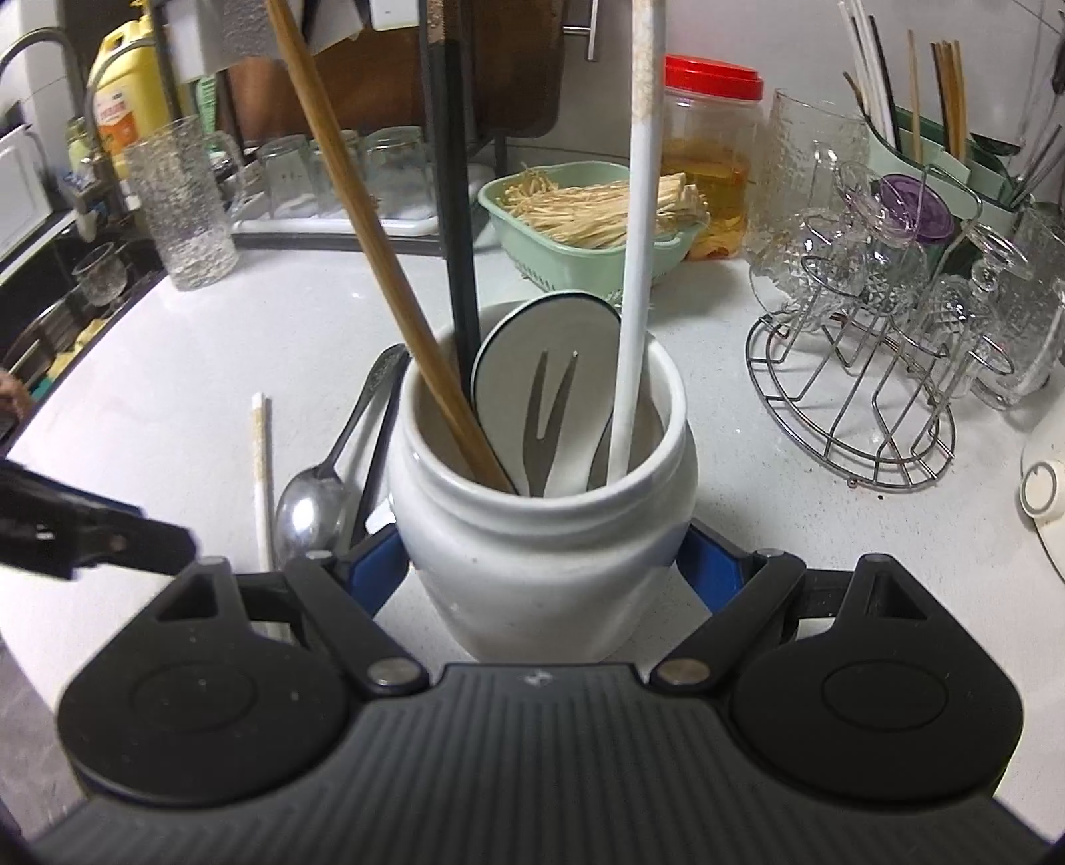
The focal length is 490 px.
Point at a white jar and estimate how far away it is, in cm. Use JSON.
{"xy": [526, 581], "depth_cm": 9.4}
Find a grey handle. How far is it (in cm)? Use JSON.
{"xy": [590, 28], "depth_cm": 31.4}
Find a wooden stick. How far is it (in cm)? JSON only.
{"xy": [393, 283], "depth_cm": 9.2}
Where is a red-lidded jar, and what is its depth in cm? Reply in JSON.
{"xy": [711, 118], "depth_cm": 31.3}
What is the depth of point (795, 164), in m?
0.30
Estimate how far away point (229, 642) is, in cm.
5.4
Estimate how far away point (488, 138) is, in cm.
38.1
